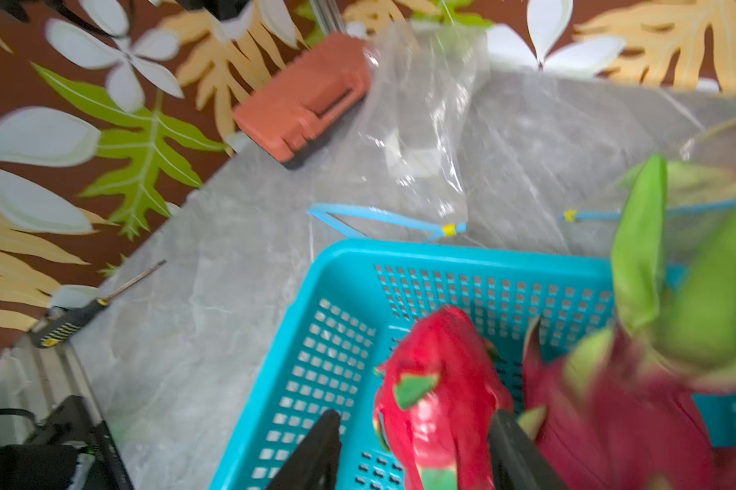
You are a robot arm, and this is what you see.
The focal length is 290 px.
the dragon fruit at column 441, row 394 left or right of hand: Right.
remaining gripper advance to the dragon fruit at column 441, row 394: 0.052 m.
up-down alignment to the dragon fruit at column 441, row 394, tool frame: 0.048 m down.
